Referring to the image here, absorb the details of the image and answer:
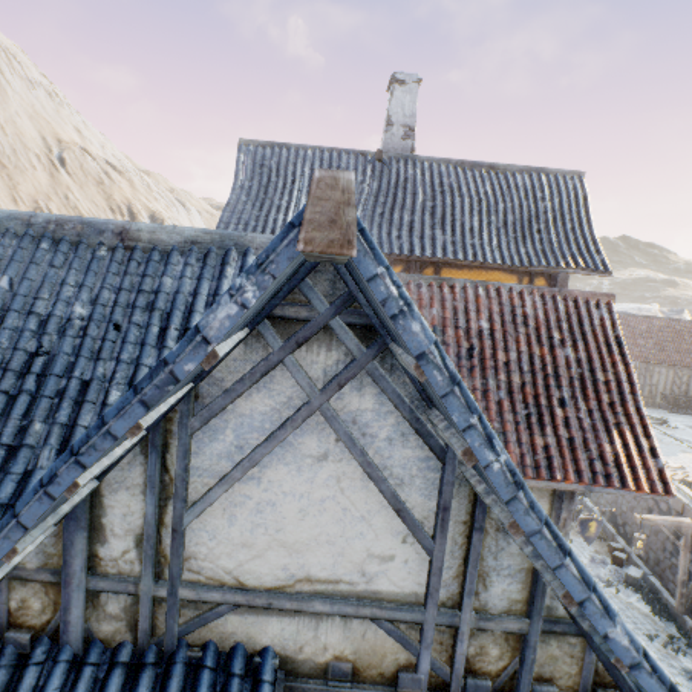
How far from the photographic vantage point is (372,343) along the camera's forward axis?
2.86 meters

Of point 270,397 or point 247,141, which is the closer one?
point 270,397

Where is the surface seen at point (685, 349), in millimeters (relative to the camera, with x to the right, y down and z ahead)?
(22967, 237, 34821)

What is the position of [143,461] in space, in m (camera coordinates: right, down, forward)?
(-1.24, 0.70, 2.91)

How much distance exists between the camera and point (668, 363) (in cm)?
3414

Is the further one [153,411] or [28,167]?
[28,167]

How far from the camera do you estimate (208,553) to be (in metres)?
3.00

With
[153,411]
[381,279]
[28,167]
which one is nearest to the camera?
[381,279]

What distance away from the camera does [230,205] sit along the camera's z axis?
12.8 meters

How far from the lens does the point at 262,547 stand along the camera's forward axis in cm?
301

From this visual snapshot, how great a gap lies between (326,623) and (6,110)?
8508 centimetres

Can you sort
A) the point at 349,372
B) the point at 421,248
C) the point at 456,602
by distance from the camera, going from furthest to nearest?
1. the point at 421,248
2. the point at 456,602
3. the point at 349,372

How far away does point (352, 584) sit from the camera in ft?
10.1

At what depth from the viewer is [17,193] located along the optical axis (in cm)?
5562

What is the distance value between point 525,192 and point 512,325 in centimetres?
673

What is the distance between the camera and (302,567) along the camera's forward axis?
9.97 feet

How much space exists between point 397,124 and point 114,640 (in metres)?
14.7

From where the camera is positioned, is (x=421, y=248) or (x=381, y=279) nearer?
(x=381, y=279)

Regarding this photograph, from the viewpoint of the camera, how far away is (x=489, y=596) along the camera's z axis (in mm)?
3114

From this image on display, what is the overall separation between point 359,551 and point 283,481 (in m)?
0.64

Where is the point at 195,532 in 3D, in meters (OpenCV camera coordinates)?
(-0.94, 1.15, 2.98)

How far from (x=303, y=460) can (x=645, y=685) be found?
1.94m

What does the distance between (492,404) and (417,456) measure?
5763 millimetres
